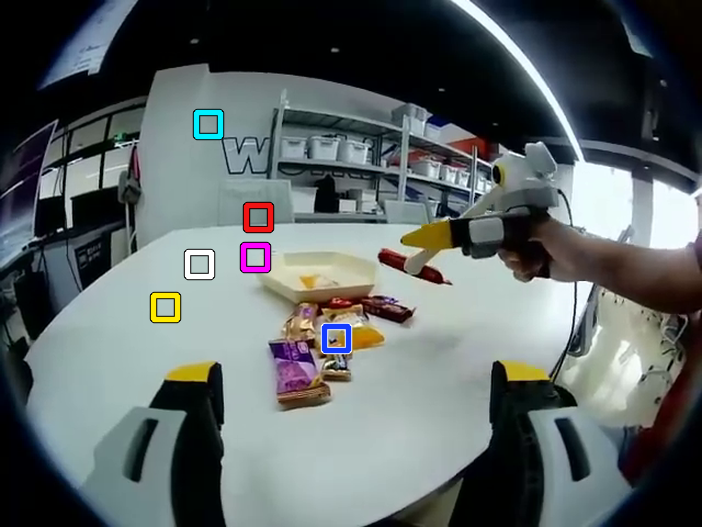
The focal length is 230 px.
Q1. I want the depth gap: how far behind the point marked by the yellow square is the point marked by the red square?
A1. about 95.4 cm

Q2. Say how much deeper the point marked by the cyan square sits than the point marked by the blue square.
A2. about 165.7 cm

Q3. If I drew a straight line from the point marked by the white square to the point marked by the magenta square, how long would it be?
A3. about 14.6 cm

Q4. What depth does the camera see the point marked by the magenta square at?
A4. about 54.4 cm

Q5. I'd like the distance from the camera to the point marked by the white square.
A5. about 45.5 cm

